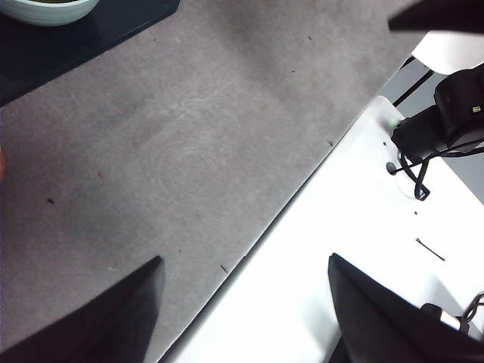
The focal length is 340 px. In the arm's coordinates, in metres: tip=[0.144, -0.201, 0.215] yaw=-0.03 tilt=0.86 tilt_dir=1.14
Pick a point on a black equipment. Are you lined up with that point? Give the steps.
Black equipment: at (454, 113)
Going straight down, the gripper lands at: (151, 305)
Error right in the image ≈ 0.293 m
Error up in the image ≈ 0.204 m
Image right, in the arm's axes = (cos(yaw), sin(yaw)) = (cos(-0.03), sin(-0.03)) = (1.000, -0.030)
Image up, in the arm's axes = (-sin(yaw), cos(yaw)) = (0.030, 1.000)
Move = error right * image right + error up * image up = 0.293 * (1.000, -0.030) + 0.204 * (0.030, 1.000) = (0.299, 0.195) m
Goal = tip + move = (0.144, -0.201) + (0.299, 0.195) = (0.443, -0.006) m
Length of the move = sqrt(0.299^2 + 0.195^2) = 0.357 m
Lined up (within 0.02 m)? 0.357 >= 0.02, so no
